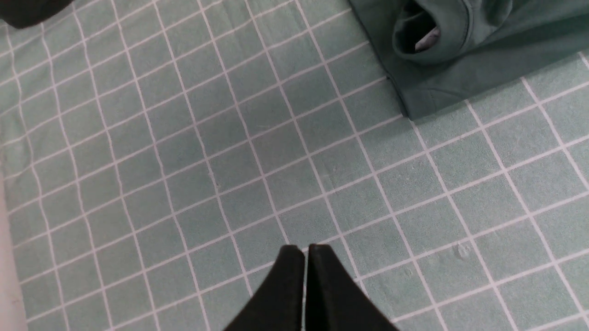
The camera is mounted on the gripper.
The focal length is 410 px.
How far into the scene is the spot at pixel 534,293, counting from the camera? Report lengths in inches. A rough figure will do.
around 13 inches
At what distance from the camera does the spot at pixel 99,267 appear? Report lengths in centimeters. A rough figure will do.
around 41 centimeters
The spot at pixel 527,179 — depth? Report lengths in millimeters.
around 335 millimeters
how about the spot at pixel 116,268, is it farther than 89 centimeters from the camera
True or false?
false
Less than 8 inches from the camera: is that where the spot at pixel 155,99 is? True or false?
false
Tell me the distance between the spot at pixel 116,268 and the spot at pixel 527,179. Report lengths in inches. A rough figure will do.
around 15 inches
